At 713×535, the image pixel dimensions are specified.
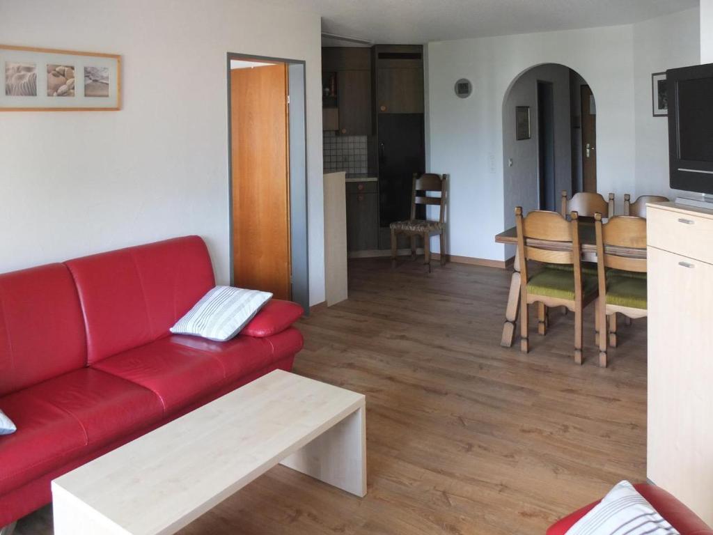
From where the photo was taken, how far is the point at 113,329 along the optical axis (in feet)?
10.5

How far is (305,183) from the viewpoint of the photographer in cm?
498

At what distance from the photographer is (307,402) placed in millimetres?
2557

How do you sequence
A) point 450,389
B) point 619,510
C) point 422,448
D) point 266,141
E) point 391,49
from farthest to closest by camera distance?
1. point 391,49
2. point 266,141
3. point 450,389
4. point 422,448
5. point 619,510

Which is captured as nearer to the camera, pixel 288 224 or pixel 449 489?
pixel 449 489

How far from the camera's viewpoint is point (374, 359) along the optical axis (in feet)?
13.8

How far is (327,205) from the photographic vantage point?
5352 millimetres

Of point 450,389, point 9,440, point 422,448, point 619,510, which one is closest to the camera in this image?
point 619,510

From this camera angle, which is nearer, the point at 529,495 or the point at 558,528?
the point at 558,528

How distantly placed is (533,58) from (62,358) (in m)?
5.19

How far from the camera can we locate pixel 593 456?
9.49 feet

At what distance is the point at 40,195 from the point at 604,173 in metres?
4.94

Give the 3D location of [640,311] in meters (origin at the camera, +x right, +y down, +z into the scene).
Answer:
(1.64, 0.25, 3.71)

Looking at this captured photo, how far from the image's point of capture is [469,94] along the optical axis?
674 cm

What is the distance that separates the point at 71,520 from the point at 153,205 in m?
2.20

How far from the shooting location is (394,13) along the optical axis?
16.8 feet

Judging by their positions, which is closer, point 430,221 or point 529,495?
point 529,495

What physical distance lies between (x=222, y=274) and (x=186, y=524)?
8.38ft

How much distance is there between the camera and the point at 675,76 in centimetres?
240

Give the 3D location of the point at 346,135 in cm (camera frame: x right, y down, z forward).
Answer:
(-11, -146, 712)

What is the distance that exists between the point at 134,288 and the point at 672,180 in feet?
8.42

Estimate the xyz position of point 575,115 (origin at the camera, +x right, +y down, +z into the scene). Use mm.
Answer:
(2927, -2033, 8578)

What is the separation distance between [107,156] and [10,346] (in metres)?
1.22
